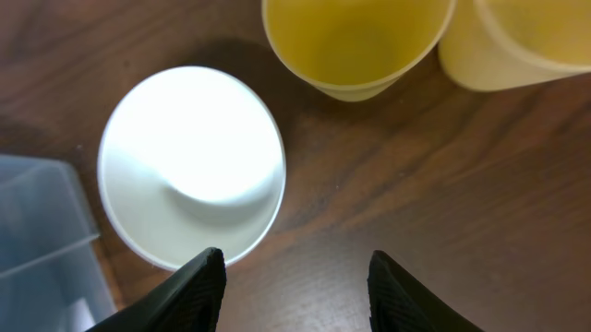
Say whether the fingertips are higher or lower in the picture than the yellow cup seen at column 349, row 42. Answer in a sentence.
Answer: In the picture, the fingertips appear lower than the yellow cup seen at column 349, row 42.
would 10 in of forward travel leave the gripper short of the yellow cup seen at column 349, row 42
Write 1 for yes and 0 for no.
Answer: 0
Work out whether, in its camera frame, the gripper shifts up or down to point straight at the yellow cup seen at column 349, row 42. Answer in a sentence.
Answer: Shift up.
